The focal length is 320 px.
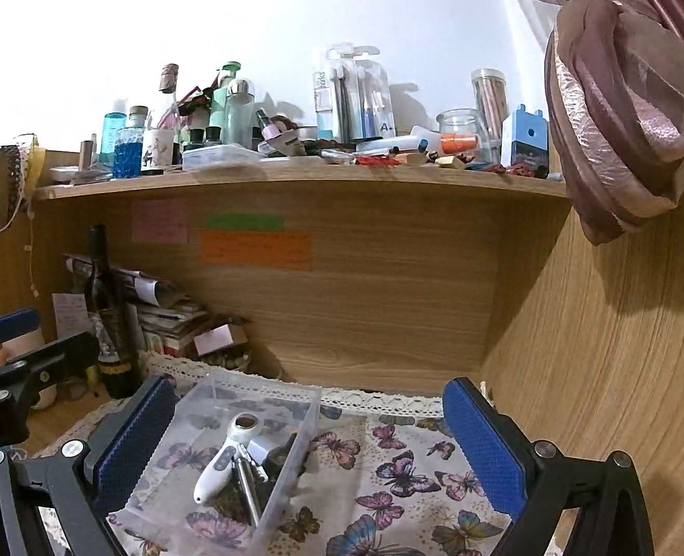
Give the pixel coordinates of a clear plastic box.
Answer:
(285, 493)

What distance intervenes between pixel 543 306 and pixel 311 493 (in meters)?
0.344

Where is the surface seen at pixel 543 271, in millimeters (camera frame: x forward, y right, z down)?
(333, 244, -11)

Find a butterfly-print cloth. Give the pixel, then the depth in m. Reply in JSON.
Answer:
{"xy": [384, 530], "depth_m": 0.253}

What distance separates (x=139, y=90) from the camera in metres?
0.517

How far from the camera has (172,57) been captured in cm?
49.7

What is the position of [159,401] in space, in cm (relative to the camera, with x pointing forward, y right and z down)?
(8.6, -5.8, 4.0)

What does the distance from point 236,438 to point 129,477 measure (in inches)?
12.56

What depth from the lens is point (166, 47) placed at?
0.492 m

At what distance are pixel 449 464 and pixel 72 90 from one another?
1.180 metres

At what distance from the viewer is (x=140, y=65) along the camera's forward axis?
505mm

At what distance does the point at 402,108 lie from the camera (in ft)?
1.575

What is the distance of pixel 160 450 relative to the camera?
0.322m

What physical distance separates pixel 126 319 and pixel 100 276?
0.276 ft

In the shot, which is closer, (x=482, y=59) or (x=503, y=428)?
(x=503, y=428)

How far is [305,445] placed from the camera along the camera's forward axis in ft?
1.204

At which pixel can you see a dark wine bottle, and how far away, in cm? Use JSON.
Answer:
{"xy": [108, 311], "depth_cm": 39.6}

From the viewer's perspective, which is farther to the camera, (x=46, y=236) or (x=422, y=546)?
(x=46, y=236)

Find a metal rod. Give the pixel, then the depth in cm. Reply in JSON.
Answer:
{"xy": [247, 488], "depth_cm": 27.4}

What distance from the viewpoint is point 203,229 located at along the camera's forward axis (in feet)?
1.778

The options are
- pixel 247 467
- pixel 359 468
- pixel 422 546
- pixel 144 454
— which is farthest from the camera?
pixel 359 468
